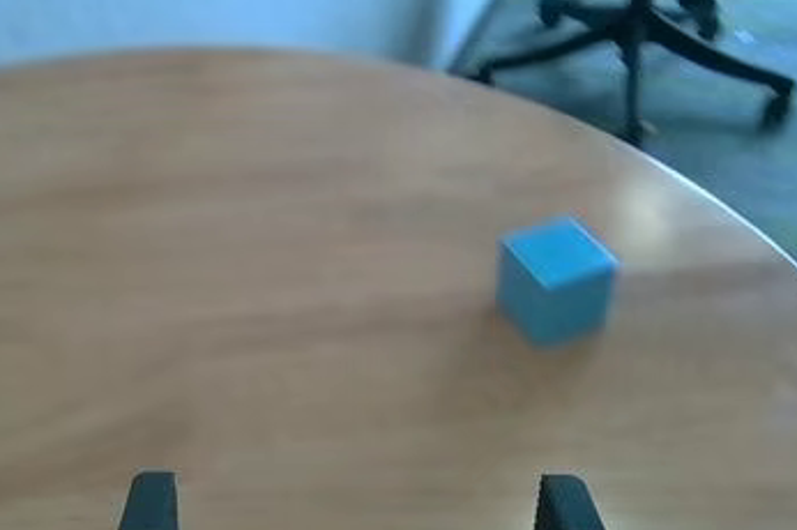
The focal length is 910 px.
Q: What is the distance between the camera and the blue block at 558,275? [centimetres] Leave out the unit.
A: 31.0
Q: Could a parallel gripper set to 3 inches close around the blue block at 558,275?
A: yep
